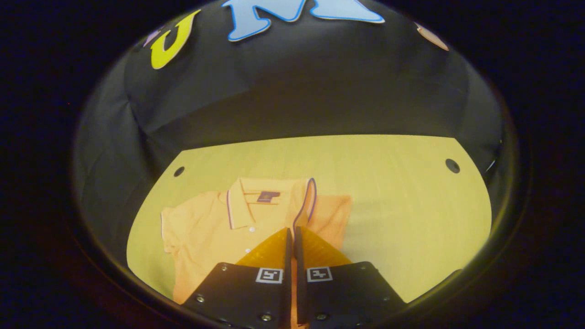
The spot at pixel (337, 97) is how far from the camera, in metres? Depth: 0.314 metres.
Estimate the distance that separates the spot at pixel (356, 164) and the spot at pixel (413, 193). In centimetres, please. 15.5 centimetres
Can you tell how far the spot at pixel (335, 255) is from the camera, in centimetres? About 8.6 centimetres.
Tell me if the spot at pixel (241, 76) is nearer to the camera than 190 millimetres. No
